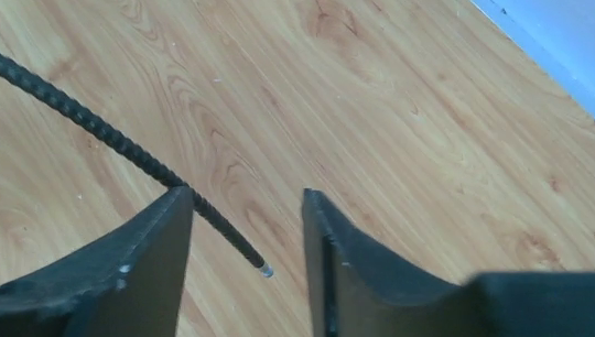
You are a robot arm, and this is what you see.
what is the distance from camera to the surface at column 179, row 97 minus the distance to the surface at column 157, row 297 36.9 centimeters.
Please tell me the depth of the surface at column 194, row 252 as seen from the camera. 42.0 centimeters.
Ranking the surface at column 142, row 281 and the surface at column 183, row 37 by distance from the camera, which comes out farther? The surface at column 183, row 37.
